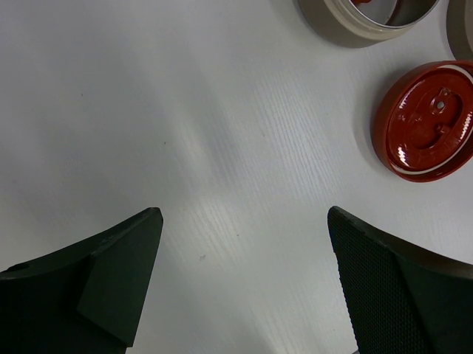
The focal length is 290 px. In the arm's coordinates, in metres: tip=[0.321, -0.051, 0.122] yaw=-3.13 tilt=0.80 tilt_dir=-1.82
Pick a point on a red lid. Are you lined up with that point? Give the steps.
Red lid: pixel (429, 122)
Spot straight below the gripper: (211, 187)
Error right in the image ≈ 0.216 m
Error up in the image ≈ 0.059 m
Image right, in the arm's axes = (cos(yaw), sin(yaw)) = (cos(-3.13), sin(-3.13)) = (-1.000, -0.012)
Image up, in the arm's axes = (-sin(yaw), cos(yaw)) = (0.012, -1.000)
Move = error right × image right + error up × image up = 0.216 × (-1.000, -0.012) + 0.059 × (0.012, -1.000) = (-0.215, -0.062) m
Goal = tip + move = (0.321, -0.051) + (-0.215, -0.062) = (0.106, -0.113) m
Distance to move = √((-0.215)² + (-0.062)²) = 0.224 m
Lined up (within 0.02 m)? 0.224 ≥ 0.02, so no
